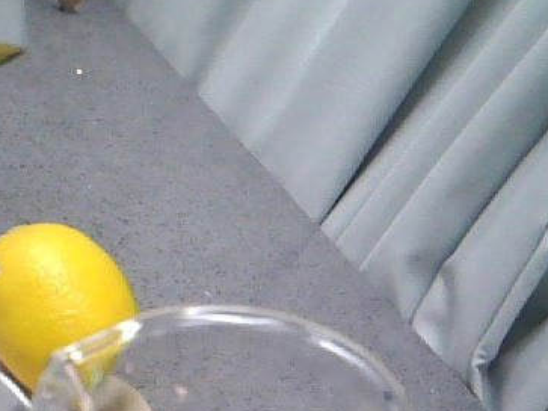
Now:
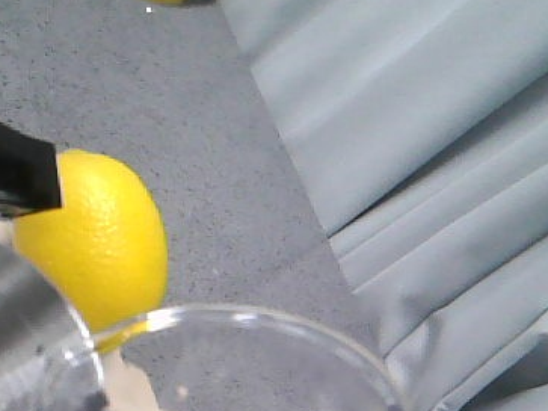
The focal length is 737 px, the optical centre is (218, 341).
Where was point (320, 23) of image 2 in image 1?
[247, 26]
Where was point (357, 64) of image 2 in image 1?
[293, 52]
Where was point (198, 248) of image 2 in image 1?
[185, 277]
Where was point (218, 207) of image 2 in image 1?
[196, 232]
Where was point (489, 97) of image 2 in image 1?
[426, 38]
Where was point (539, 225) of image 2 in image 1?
[516, 145]
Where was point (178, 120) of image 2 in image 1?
[135, 163]
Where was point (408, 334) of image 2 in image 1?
[426, 292]
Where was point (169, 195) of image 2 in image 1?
[143, 236]
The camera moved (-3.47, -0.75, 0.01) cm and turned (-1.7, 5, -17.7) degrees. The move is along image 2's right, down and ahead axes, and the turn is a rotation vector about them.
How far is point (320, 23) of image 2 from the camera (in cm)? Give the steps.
Match in image 1: (247, 26)
Lens distortion: small
Corrected for the turn = (247, 26) rotated by (1.7, -5, 17.7) degrees = (282, 16)
Disparity in x = 282 − 320 = -38 px
Pixels from centre = 282 − 218 = 64 px
Depth = (focal length × move right − pixels from centre × move ahead) / disparity = (737 × (-3.47) − 64 × 0.01) / (-38) = (-2557.39 − 0.64) / (-38) = -2558.03 / (-38) = 67.3 cm
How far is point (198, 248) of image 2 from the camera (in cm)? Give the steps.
Match in image 1: (185, 277)
Lens distortion: small
Corrected for the turn = (185, 277) rotated by (1.7, -5, 17.7) degrees = (146, 238)
Disparity in x = 146 − 198 = -52 px
Pixels from centre = 146 − 218 = -72 px
Depth = (focal length × move right − pixels from centre × move ahead) / disparity = (737 × (-3.47) − (-72) × 0.01) / (-52) = (-2557.39 − (-0.72)) / (-52) = -2556.67 / (-52) = 49.2 cm
